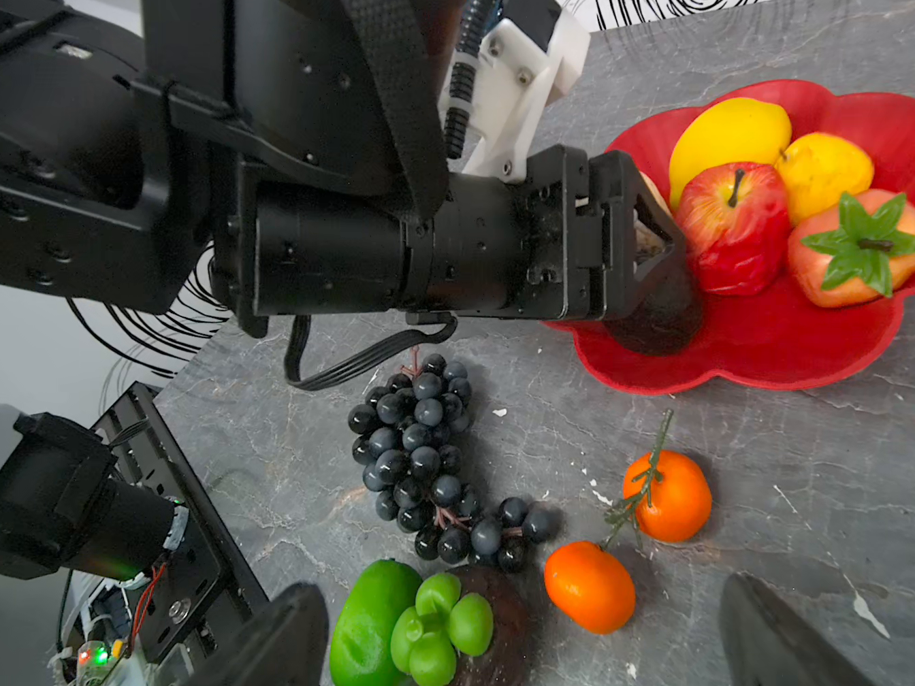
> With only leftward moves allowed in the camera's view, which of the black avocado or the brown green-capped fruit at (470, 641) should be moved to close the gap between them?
the black avocado
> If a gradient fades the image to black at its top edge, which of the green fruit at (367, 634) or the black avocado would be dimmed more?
the black avocado
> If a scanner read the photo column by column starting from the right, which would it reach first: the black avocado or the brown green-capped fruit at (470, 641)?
the black avocado
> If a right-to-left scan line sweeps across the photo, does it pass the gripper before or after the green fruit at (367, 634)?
before
